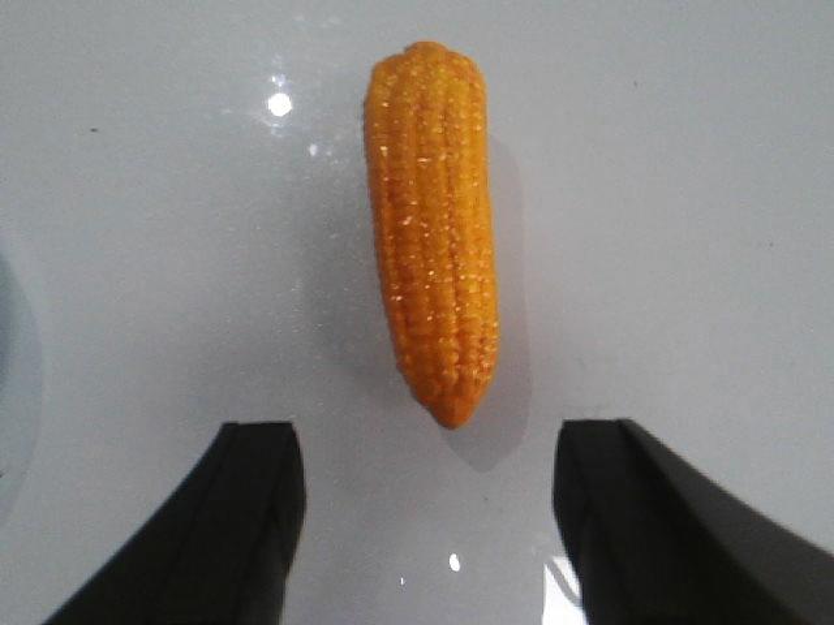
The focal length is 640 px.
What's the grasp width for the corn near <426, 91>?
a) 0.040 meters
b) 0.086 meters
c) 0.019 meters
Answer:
a) 0.040 meters
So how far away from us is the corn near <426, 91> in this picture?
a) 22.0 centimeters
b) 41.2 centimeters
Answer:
a) 22.0 centimeters
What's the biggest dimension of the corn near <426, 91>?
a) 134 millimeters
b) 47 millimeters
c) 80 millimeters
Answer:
a) 134 millimeters
